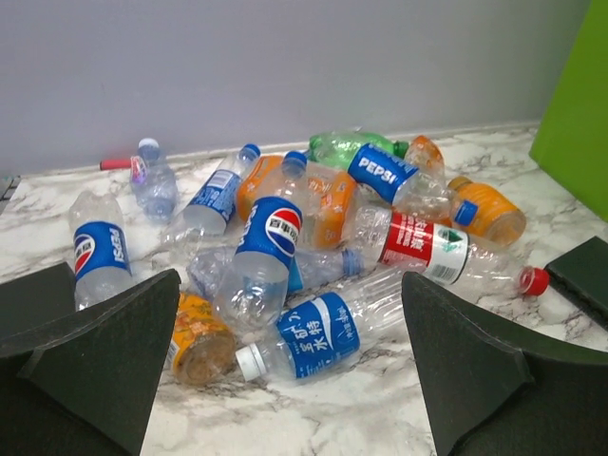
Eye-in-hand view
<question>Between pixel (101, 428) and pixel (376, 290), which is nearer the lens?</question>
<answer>Pixel (101, 428) is nearer.</answer>
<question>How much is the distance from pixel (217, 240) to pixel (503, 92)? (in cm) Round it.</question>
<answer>About 59 centimetres apart.</answer>
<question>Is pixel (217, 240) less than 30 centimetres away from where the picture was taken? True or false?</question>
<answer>False</answer>
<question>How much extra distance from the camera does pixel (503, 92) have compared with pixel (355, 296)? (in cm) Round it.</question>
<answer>Something like 26 centimetres.</answer>
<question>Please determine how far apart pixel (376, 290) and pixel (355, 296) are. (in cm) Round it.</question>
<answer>Straight line: 3 centimetres.</answer>
